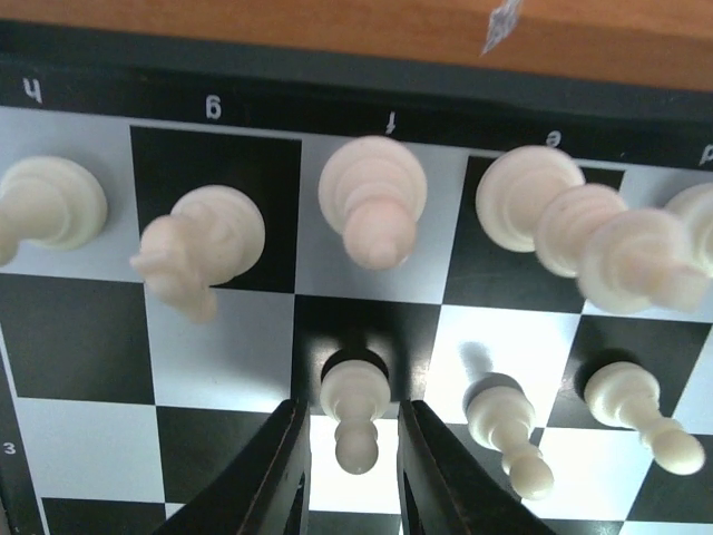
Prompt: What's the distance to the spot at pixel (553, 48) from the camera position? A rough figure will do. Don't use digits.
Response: nine centimetres

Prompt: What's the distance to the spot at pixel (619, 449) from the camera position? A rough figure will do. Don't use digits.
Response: eleven centimetres

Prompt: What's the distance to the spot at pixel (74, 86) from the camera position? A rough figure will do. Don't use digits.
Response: eight centimetres

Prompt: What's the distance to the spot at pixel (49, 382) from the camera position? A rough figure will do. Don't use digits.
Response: ten centimetres

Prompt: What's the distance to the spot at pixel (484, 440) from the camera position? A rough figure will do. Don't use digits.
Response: ten centimetres

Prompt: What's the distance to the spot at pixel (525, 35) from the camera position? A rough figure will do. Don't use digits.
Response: nine centimetres

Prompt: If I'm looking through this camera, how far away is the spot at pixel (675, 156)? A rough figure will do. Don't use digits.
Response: eight centimetres

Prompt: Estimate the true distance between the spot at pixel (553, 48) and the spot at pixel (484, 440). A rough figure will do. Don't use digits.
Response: nine centimetres

